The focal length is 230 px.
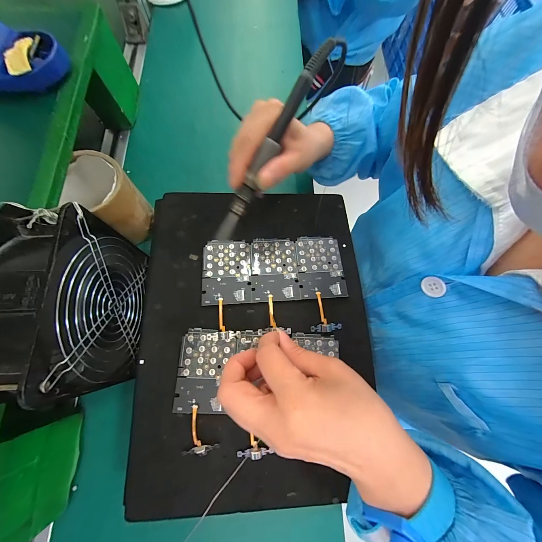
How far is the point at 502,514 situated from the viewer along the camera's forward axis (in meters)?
0.14

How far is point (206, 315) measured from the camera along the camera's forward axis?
255 millimetres

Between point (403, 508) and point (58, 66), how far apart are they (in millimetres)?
509

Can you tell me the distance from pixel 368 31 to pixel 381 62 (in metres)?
0.88

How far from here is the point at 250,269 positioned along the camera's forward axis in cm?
27.3

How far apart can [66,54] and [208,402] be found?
0.42m

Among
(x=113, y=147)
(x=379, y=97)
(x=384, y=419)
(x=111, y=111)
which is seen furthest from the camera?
(x=113, y=147)

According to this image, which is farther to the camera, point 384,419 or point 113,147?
point 113,147

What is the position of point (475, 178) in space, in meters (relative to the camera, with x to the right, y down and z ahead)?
(0.149, -0.068, 0.168)

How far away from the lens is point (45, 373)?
0.513ft

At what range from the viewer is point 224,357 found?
24.1 centimetres

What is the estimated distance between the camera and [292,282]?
0.27 m

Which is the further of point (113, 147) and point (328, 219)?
point (113, 147)

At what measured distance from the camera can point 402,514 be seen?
143mm

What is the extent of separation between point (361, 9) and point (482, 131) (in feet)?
2.16

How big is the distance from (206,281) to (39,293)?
0.14 m

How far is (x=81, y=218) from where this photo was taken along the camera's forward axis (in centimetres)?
18.8

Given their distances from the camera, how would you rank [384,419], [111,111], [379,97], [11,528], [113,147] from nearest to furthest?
[384,419], [11,528], [379,97], [111,111], [113,147]

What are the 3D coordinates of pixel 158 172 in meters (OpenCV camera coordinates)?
(-0.265, -0.232, 0.542)

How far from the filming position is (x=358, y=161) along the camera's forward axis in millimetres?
313

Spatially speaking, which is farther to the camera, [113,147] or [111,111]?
[113,147]

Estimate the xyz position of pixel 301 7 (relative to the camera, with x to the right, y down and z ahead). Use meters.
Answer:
(0.083, -0.714, 0.624)

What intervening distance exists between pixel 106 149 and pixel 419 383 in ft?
1.89
